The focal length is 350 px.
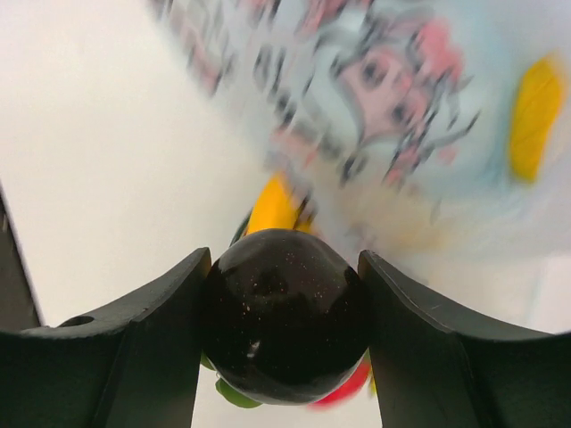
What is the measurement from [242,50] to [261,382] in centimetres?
28.1

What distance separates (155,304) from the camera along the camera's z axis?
91 mm

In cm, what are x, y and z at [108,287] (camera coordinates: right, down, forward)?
(-15.9, 6.9, 31.1)

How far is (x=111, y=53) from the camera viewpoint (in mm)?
297

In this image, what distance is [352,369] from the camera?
12.3cm

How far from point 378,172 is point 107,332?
288mm

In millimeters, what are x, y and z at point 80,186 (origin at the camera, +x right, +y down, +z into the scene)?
(-178, -20, 302)

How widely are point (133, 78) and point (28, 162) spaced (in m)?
0.114

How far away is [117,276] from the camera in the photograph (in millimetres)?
312

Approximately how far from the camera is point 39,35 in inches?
11.38

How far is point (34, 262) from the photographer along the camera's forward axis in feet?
0.989

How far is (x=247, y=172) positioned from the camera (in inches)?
12.50

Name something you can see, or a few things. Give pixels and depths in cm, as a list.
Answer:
- dark purple-black fruit (285,313): 11.3 cm

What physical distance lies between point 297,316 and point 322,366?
1.8 cm

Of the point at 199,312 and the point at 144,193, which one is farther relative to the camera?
the point at 144,193

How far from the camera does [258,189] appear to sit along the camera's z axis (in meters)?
0.319

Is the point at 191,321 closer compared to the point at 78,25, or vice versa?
the point at 191,321
